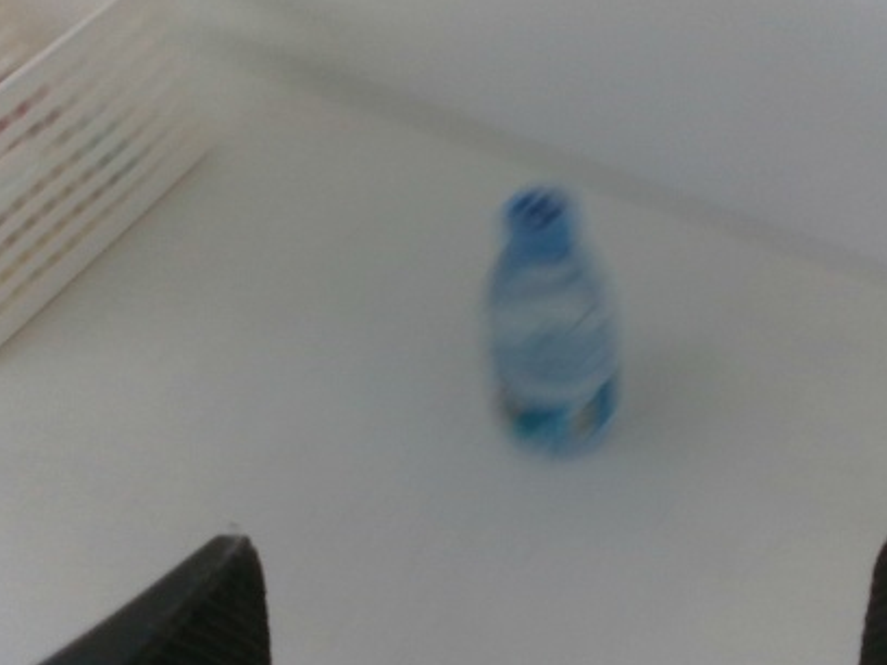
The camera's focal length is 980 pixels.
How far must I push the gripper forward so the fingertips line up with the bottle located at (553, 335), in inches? 13 inches.
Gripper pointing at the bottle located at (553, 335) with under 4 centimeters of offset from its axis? Nope.
